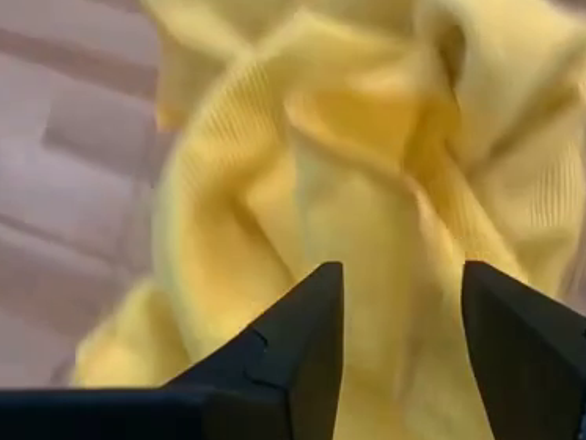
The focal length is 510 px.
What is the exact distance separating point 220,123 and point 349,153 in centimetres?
4.5

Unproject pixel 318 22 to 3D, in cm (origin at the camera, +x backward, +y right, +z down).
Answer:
(-16.2, 0.8, -6.3)

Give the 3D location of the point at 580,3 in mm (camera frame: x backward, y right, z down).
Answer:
(-250, 154, -116)

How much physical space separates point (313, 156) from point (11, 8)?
0.241 m

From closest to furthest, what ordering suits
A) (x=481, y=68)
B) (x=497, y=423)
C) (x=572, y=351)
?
(x=572, y=351), (x=497, y=423), (x=481, y=68)

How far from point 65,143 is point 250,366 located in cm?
27.0

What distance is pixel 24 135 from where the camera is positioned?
11.92 inches

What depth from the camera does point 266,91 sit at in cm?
16.7

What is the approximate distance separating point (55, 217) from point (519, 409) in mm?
279

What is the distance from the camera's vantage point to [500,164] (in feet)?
0.490

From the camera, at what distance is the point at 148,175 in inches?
11.45

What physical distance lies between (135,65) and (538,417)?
0.911 ft

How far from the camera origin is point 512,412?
0.077m

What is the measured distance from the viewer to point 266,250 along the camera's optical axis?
0.178 meters

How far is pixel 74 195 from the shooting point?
29.8 centimetres

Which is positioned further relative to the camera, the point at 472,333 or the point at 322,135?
the point at 322,135

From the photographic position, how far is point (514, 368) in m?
0.076

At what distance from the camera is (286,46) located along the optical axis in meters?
0.162

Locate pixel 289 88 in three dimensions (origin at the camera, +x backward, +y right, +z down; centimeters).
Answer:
(-16.4, -0.1, -4.2)

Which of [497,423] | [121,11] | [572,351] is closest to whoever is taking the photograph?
[572,351]

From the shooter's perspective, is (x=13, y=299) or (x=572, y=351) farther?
(x=13, y=299)

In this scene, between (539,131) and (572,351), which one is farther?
(539,131)

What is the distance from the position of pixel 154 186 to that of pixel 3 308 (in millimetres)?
107
